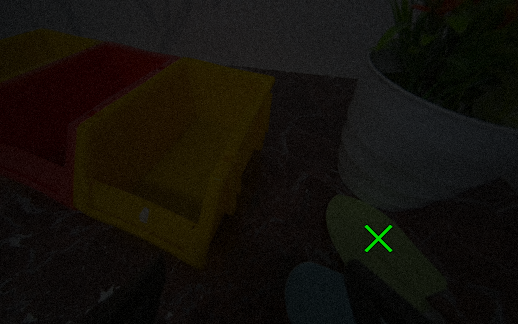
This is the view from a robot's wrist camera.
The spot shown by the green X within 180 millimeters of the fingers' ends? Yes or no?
yes
